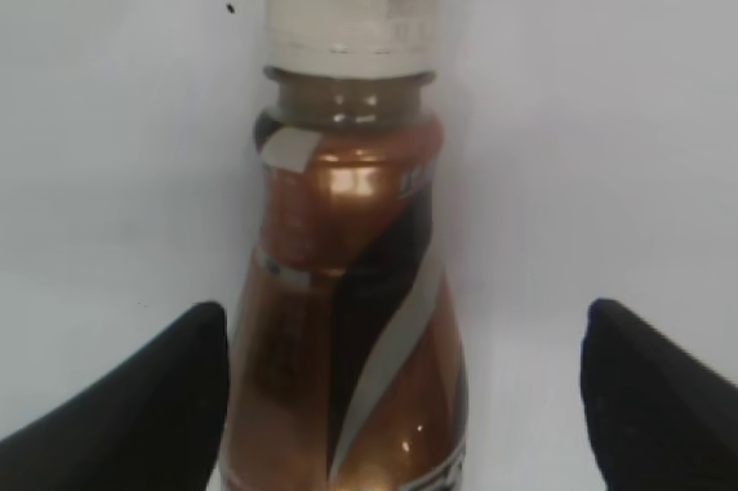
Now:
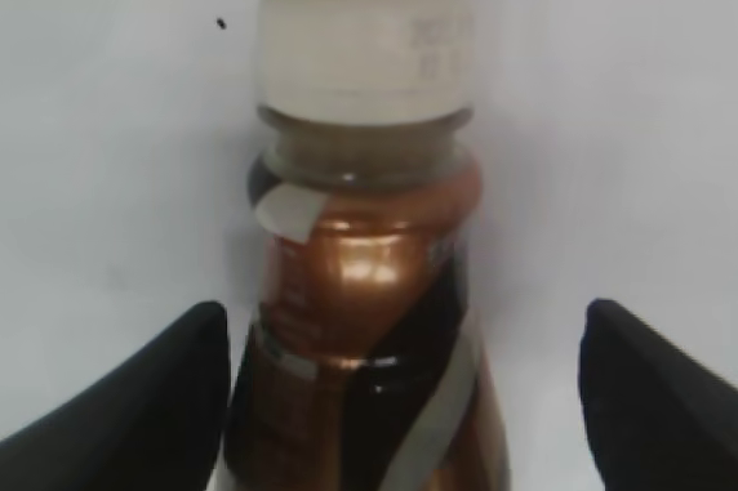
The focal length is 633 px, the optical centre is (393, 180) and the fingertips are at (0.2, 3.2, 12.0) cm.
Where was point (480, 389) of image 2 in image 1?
[441, 305]
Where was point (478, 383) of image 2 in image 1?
[439, 303]
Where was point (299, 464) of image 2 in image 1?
[296, 361]
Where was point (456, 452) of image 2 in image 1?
[420, 352]
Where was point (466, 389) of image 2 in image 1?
[429, 304]
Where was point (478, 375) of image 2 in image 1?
[439, 297]
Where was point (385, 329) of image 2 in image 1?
[366, 244]
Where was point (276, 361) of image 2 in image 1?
[276, 276]
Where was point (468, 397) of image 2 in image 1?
[431, 311]
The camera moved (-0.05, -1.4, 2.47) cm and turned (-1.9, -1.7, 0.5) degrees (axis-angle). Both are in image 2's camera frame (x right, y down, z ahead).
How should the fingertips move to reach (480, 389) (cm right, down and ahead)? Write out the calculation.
In image 1: (441, 305)
Lens distortion: small
Corrected for the turn = (441, 305) rotated by (1.9, 1.7, -0.5) degrees = (461, 283)
Shift in y = 283 - 389 = -106 px
Pixels from centre = 283 - 180 = 103 px
Depth = (focal length * move down - pixels from centre * move ahead) / shift = (633 * (-1.4) - 103 * 2.47) / (-106) = (-886.2 - 254.41) / (-106) = -1140.61 / (-106) = 10.8 cm
Right of the camera = (x - centre x) * depth / focal length = (480 - 393) * 10.8 / 633 = 1.5 cm
Down from the camera = (y - centre y) * depth / focal length = (389 - 180) * 10.8 / 633 = 3.6 cm
From the fingertips = (right, down, depth) - fingertips = (1.5, 3.6, 10.8) - (0.2, 3.2, 12.0) = (1.3, 0.4, -1.2) cm
Would closing now pinch that exact spot? yes
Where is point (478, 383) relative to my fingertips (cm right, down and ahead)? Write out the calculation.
In image 1: (439, 303)
Lens distortion: small
Corrected for the turn = (439, 303) rotated by (1.9, 1.7, -0.5) degrees = (459, 281)
Shift in y = 281 - 383 = -102 px
Pixels from centre = 281 - 180 = 101 px
Depth = (focal length * move down - pixels from centre * move ahead) / shift = (633 * (-1.4) - 101 * 2.47) / (-102) = (-886.2 - 249.47) / (-102) = -1135.67 / (-102) = 11.1 cm
Right of the camera = (x - centre x) * depth / focal length = (478 - 393) * 11.1 / 633 = 1.5 cm
Down from the camera = (y - centre y) * depth / focal length = (383 - 180) * 11.1 / 633 = 3.6 cm
From the fingertips = (right, down, depth) - fingertips = (1.5, 3.6, 11.1) - (0.2, 3.2, 12.0) = (1.3, 0.4, -0.9) cm
Would closing now pinch that exact spot? yes
